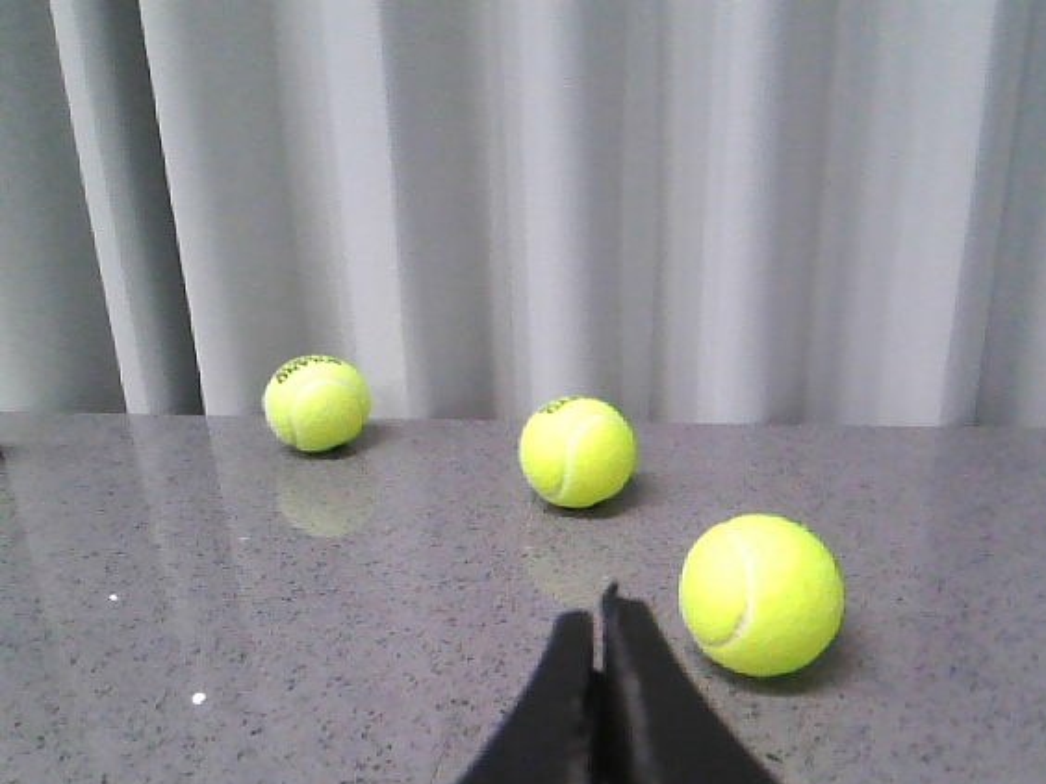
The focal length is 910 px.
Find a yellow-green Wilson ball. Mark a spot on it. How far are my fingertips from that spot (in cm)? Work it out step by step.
Where the fingertips would meet: pixel (611, 673), depth ~ 11.7 cm
Yellow-green Wilson ball: pixel (761, 579), depth ~ 35.8 cm
Forward = object depth - fingertip depth = 35.8 - 11.7 = 24.1 cm
Right of the fingertips ~ 6.5 cm
Down from the fingertips ~ 2.9 cm
Total distance = sqrt(forward**2 + right**2 + down**2) = sqrt(24.1**2 + 6.5**2 + 2.9**2) = 25.1 cm
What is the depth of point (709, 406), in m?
0.694
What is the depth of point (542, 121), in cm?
62.2
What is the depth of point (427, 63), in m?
0.621
